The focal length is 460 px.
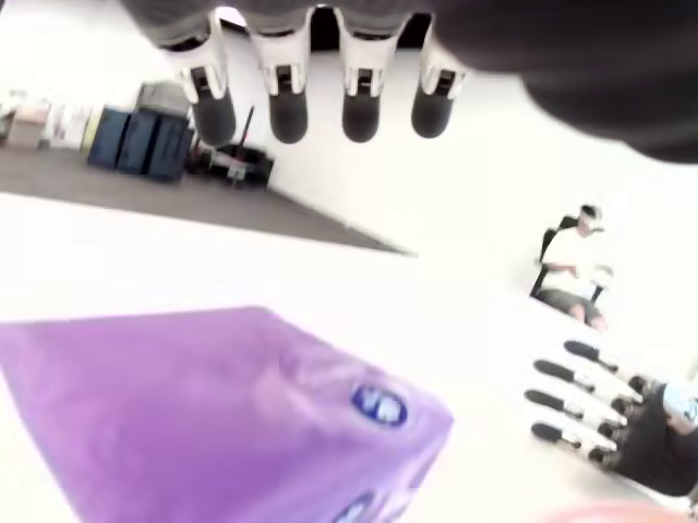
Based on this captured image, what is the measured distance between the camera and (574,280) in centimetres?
273.2

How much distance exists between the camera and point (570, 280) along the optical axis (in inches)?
107.63

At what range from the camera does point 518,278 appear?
329.0 cm

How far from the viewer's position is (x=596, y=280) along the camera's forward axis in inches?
108.63
